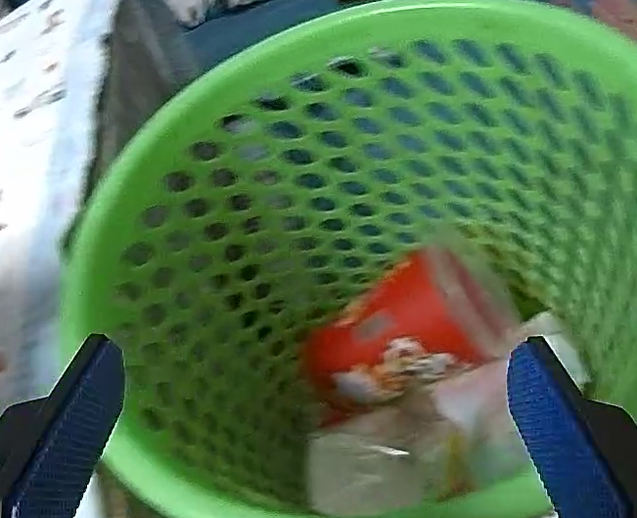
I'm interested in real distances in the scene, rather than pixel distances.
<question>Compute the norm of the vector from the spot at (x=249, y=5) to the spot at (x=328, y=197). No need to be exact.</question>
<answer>81 centimetres</answer>
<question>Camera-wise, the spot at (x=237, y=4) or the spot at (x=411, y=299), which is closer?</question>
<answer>the spot at (x=411, y=299)</answer>
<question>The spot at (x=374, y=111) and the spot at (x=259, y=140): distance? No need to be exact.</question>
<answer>7 centimetres</answer>
